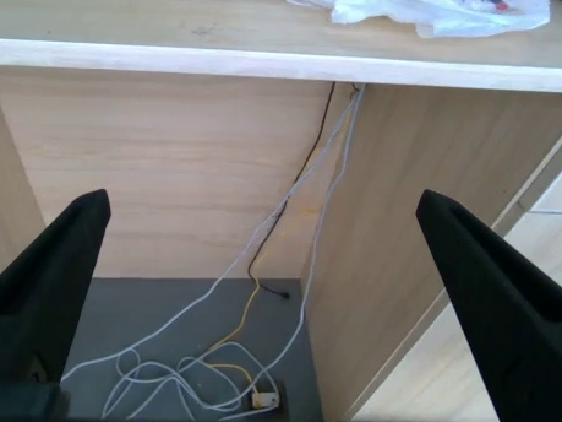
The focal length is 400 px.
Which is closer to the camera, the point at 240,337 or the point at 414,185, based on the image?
the point at 414,185

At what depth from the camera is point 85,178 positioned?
948mm

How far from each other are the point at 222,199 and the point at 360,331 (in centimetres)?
45.3

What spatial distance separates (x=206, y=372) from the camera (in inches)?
42.79

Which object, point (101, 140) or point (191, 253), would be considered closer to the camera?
point (101, 140)

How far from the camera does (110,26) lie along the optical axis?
0.996 feet

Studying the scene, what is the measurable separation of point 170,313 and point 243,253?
274 mm

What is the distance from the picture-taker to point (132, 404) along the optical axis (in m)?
1.007

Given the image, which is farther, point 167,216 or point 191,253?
point 191,253

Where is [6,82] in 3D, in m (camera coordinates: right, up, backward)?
(-0.531, 0.249, -0.766)

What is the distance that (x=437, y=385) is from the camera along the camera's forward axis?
787 mm

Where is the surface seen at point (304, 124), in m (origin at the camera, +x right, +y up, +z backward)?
(0.051, 0.183, -0.915)

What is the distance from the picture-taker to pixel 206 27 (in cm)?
32.2

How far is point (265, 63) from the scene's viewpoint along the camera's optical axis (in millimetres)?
298

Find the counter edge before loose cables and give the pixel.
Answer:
[250, 69]

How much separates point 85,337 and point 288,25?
3.486 feet

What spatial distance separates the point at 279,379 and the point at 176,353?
0.940 feet

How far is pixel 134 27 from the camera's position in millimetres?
306
